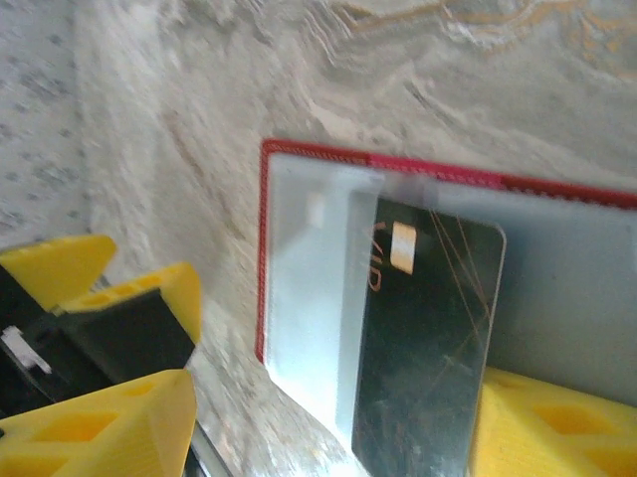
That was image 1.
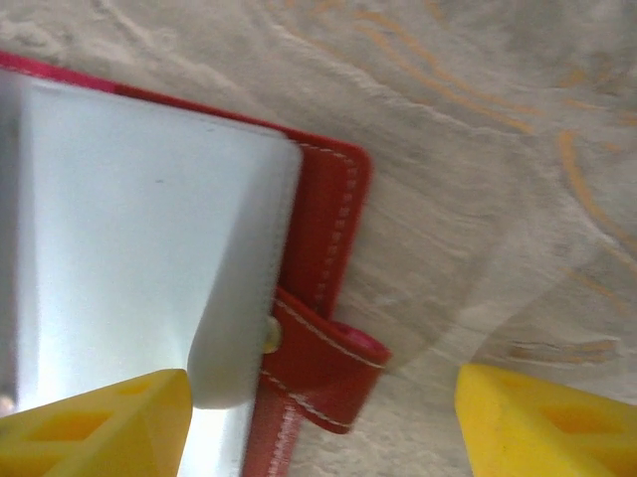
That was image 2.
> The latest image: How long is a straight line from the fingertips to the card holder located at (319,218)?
0.040 metres
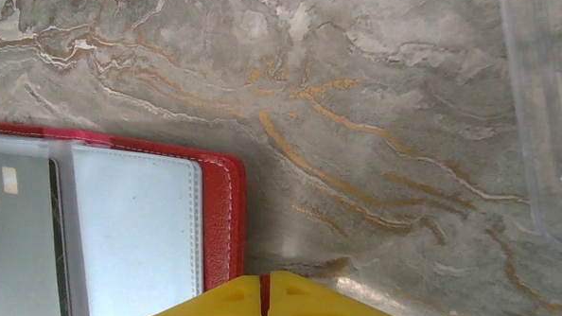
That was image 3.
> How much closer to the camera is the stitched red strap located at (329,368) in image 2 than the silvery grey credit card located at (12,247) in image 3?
0.068 metres
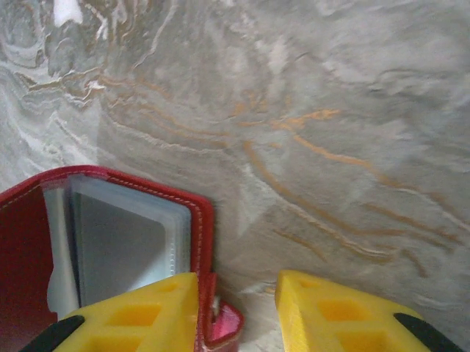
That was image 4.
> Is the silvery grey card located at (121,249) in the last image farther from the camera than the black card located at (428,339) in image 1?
Yep
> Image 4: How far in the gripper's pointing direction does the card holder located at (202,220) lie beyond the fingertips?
0.017 metres
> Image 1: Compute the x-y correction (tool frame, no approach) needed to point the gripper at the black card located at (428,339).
Right 0.025 metres, then up 0.011 metres
